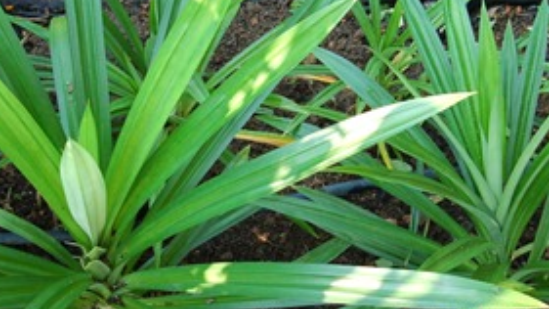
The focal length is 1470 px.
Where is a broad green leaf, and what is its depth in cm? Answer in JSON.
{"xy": [319, 286], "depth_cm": 173.8}
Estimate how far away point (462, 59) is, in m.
2.08
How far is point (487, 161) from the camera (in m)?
2.00
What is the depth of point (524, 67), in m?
2.15
